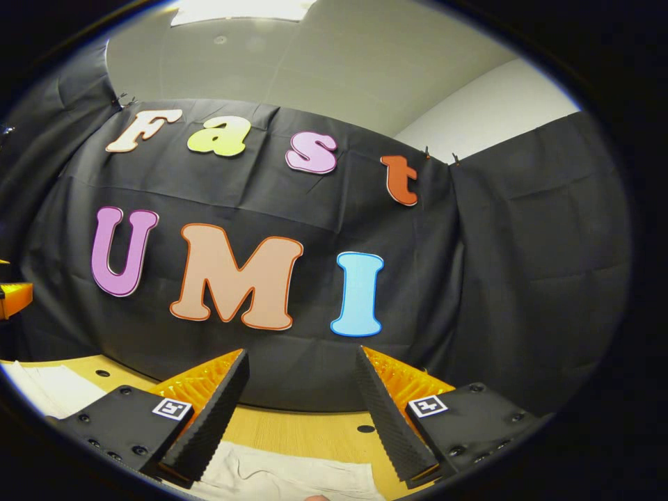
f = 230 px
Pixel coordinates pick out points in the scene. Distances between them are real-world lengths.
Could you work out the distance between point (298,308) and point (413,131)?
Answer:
Best guess: 103.2 in.
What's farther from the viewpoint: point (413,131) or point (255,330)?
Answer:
Point (413,131) is more distant.
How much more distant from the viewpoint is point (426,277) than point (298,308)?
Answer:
Just about 8.8 in.
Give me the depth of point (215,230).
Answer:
23.1 in from the camera.
